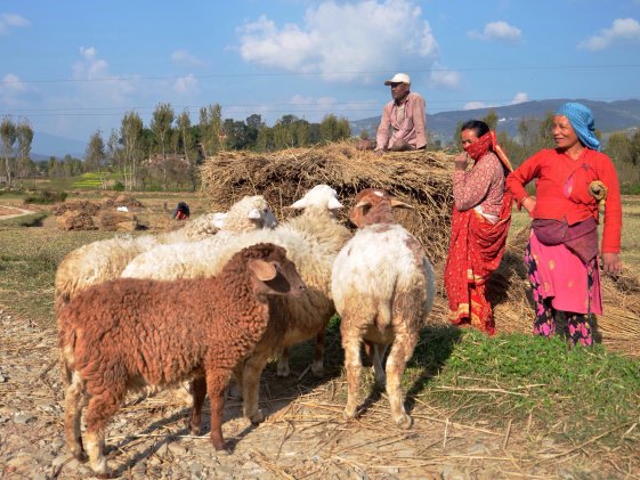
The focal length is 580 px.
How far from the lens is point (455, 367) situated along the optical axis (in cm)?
555

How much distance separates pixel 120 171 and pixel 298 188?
69.0m

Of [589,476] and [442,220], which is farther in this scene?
[442,220]

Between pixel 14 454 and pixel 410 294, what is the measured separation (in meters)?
3.25

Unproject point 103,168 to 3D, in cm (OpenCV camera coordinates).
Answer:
(-2864, -950, 7600)

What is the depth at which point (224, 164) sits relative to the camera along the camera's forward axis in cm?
857

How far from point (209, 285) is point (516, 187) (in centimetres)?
319

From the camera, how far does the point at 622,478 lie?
3.74 m

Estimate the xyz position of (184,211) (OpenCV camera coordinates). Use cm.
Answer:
(-378, -79, 1603)

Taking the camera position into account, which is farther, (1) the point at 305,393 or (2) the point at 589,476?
(1) the point at 305,393

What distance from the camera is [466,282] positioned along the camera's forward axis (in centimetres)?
645

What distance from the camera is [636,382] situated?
4.73 m

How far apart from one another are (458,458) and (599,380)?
1.54m

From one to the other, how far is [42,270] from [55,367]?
5.90 metres

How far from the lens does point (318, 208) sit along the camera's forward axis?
22.8ft

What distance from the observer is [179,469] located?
4159 millimetres

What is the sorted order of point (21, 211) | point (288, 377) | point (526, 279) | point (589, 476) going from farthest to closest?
1. point (21, 211)
2. point (526, 279)
3. point (288, 377)
4. point (589, 476)

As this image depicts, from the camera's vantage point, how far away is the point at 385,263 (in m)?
4.66

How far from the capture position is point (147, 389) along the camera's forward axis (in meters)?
4.20

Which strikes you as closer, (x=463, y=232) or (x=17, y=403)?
(x=17, y=403)

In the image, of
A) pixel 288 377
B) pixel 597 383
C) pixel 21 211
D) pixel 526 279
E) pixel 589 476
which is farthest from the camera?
pixel 21 211

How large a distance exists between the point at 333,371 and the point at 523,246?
13.3 ft

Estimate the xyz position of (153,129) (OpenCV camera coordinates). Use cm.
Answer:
(-1804, -1199, 6234)
